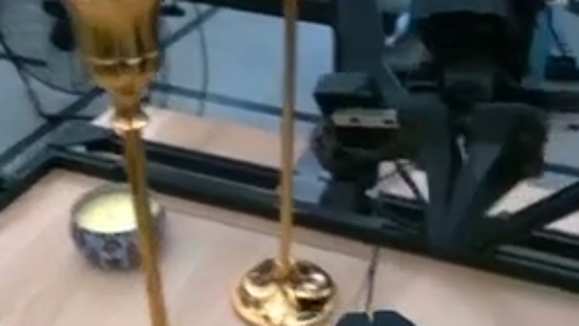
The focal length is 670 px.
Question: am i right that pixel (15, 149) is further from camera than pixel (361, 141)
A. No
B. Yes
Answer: B. Yes

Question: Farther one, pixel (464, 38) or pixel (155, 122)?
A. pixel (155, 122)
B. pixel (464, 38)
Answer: A. pixel (155, 122)

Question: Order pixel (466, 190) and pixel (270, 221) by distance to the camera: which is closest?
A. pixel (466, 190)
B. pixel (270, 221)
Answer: A. pixel (466, 190)

